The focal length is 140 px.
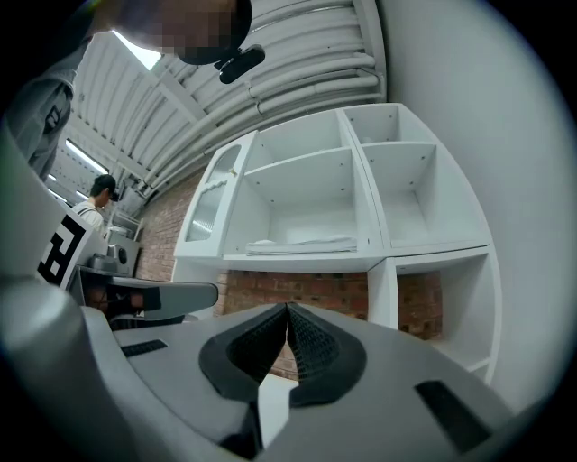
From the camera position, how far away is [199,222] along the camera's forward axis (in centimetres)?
47.5

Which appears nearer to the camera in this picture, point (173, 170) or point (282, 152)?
point (282, 152)

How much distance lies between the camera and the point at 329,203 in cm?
58.5

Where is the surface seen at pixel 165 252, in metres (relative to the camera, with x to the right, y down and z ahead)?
(-1.294, 0.183, 1.116)

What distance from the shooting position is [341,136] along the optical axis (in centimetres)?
51.3

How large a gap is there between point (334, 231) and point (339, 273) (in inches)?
6.97

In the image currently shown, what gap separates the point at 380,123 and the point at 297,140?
424mm

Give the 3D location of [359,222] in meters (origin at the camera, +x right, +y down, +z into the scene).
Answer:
(0.237, -0.041, 0.426)

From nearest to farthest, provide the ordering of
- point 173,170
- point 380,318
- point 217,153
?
1. point 380,318
2. point 217,153
3. point 173,170

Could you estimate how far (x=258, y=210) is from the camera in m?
0.570

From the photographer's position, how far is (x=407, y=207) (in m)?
0.450

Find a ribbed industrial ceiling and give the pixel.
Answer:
(297,63)

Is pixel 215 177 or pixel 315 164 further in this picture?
pixel 215 177

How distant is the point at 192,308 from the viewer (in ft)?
0.358

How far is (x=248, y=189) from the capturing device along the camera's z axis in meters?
0.512

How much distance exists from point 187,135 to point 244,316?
1849 millimetres

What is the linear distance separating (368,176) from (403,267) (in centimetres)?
22.7

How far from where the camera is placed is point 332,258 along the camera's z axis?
0.856ft
